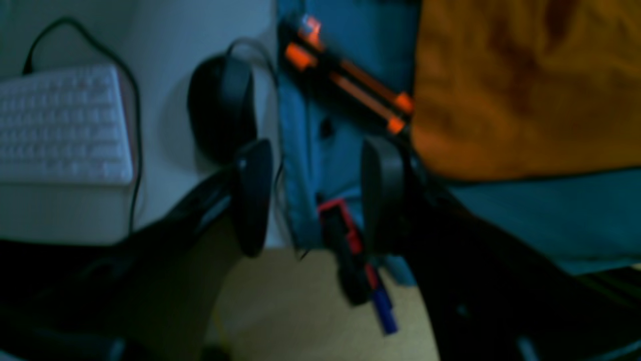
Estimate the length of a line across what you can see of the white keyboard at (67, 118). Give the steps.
Actual span: about 12.5 cm
Edge pixels: (67, 68), (67, 183)
Span in pixels = 183 - 68 = 115 px
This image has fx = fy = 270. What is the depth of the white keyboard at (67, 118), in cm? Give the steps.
Depth = focal length * actual span / span in pixels = 270 * 12.5 / 115 = 29.3 cm
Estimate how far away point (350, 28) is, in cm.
25.2
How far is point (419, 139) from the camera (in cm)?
23.7
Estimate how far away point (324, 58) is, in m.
0.24
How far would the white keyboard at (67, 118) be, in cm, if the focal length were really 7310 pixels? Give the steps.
Depth = focal length * actual span / span in pixels = 7310 * 12.5 / 115 = 794.6 cm
